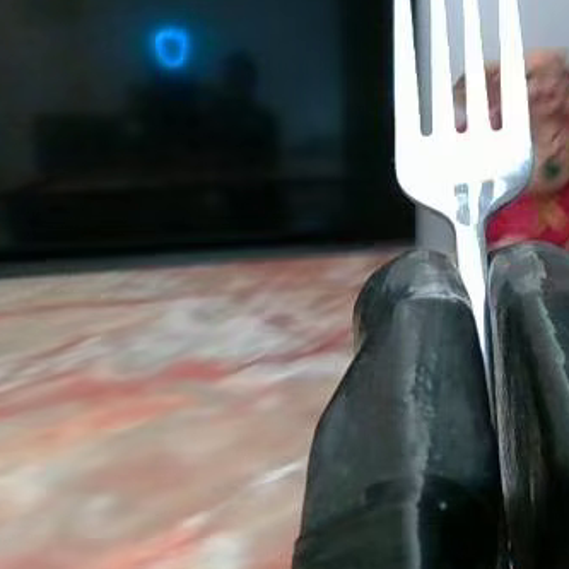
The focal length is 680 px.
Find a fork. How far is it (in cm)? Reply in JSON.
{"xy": [455, 173], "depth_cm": 11.5}
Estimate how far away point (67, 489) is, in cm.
39.6
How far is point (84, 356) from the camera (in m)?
0.592
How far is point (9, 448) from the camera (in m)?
0.445
